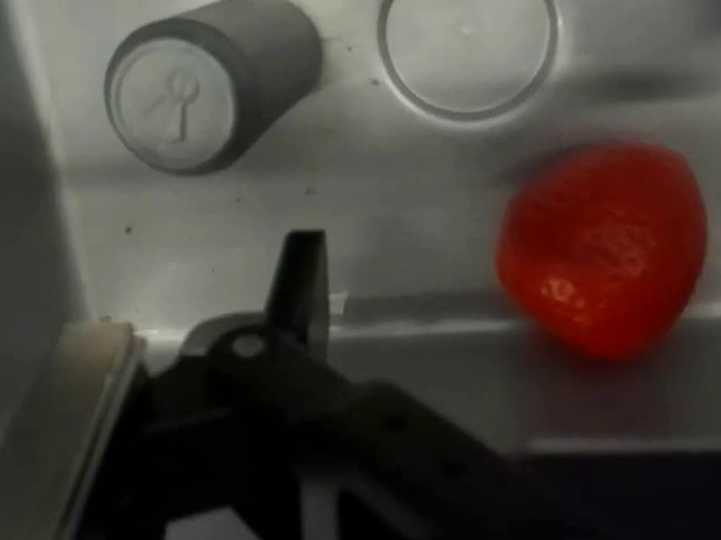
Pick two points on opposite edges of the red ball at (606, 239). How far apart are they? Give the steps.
Real size ~ 4.2 cm
Edge pixels: (527, 183), (690, 298)
Size in pixels = sqrt((690 - 527)**2 + (298 - 183)**2) = 199 px
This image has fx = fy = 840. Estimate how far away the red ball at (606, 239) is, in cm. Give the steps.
Depth = focal length * real size / size in pixels = 840 * 4.2 / 199 = 17.7 cm
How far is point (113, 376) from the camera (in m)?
0.105
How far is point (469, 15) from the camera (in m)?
0.193
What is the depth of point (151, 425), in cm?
10.7
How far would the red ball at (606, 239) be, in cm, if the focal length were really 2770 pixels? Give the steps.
Depth = focal length * real size / size in pixels = 2770 * 4.2 / 199 = 58.5 cm
